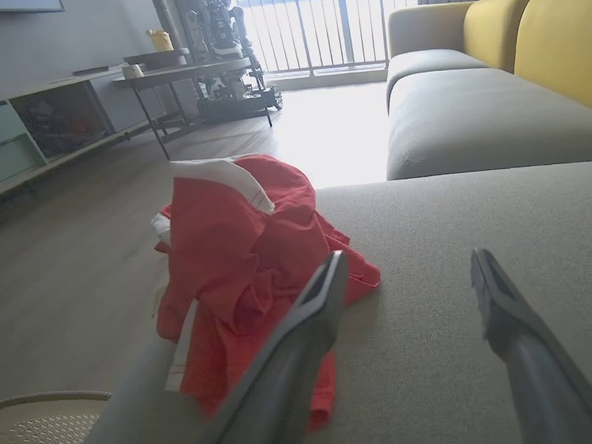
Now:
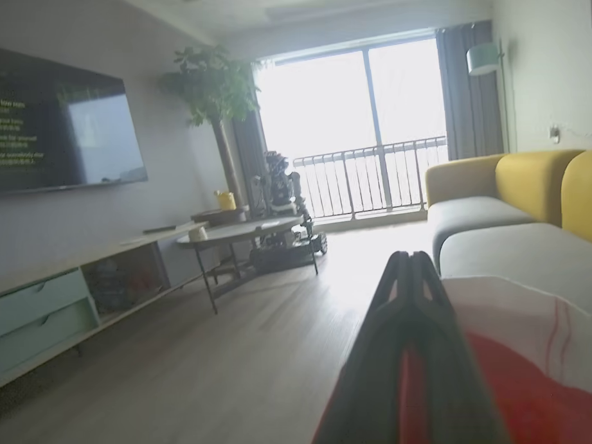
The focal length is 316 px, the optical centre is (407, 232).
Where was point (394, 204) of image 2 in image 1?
[357, 60]
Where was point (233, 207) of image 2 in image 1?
[169, 48]
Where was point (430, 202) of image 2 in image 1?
[393, 53]
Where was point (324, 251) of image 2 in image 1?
[279, 107]
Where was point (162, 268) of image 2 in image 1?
[102, 113]
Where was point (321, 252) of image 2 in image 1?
[276, 107]
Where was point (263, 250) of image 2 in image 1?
[212, 101]
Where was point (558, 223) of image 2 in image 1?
[510, 70]
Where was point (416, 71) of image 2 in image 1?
out of view
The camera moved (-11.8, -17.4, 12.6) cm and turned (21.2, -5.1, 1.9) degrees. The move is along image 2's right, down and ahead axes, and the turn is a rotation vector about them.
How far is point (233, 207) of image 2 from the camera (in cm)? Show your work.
In image 1: (169, 48)
Lens distortion: too large to triangulate
Depth by eye ~ 274.5 cm
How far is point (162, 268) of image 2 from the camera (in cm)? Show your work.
In image 1: (102, 113)
Lens distortion: too large to triangulate
Depth by eye ~ 195.1 cm
